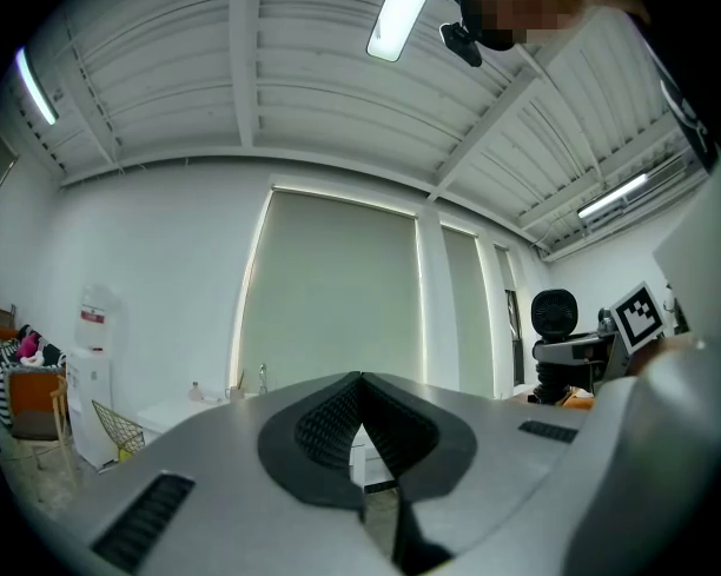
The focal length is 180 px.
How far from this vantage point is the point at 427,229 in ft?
5.94

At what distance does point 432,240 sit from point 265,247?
162.9 centimetres

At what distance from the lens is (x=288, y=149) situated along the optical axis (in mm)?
1277

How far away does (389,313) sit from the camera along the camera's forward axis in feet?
5.17

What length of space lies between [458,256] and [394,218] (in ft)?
3.24

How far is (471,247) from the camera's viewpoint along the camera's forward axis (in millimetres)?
2256

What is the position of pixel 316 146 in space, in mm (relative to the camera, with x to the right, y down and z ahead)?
(-415, -1323, 1377)

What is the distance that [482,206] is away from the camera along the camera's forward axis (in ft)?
6.57

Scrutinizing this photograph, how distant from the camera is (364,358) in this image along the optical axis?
1.40 meters

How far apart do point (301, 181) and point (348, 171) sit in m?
0.51

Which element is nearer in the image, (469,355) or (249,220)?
(249,220)

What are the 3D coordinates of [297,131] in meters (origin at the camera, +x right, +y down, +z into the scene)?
(-0.580, -1.435, 1.261)

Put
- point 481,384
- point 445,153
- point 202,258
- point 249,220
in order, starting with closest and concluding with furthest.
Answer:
point 202,258
point 249,220
point 445,153
point 481,384

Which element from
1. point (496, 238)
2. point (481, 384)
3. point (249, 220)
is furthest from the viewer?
point (496, 238)

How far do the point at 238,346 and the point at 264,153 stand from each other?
64.99 inches

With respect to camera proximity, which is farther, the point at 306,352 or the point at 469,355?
the point at 469,355

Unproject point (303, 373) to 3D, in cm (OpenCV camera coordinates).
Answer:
(-42.5, 64.2, 122.0)

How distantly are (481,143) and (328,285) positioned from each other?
75.47 inches

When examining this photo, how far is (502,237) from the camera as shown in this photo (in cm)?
237.2

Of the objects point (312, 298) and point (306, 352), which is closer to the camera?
point (306, 352)

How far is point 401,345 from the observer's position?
1529 millimetres

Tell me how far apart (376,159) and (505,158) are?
1.52 m

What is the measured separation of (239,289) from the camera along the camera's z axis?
3.741 feet
